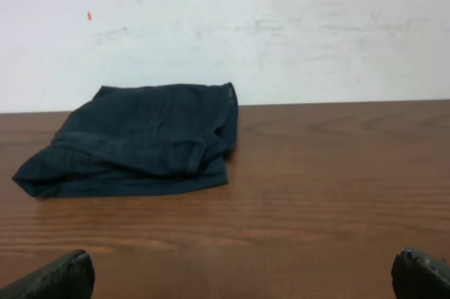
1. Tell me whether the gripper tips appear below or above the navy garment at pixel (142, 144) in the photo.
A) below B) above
A)
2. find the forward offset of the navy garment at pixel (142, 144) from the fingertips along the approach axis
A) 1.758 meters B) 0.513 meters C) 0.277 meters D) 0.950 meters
C)
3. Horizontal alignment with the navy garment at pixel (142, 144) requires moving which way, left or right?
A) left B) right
A)
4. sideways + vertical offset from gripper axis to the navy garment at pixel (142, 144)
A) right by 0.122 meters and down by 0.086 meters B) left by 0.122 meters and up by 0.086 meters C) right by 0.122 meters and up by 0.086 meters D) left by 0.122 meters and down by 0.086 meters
D)
